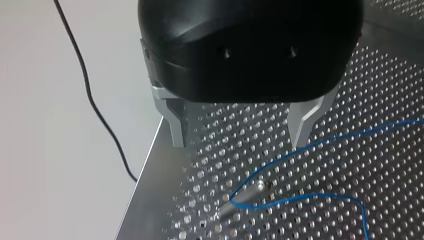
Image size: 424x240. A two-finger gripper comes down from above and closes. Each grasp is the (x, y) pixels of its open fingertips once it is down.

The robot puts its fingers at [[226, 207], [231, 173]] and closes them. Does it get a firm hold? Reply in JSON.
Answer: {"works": false, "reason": "slips"}

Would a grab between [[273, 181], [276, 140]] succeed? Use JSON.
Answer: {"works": false, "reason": "misses"}

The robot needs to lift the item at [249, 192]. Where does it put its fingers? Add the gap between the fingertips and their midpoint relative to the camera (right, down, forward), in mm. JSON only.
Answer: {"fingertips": [[252, 211], [254, 177]], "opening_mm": 31, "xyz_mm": [35, 58, 274]}

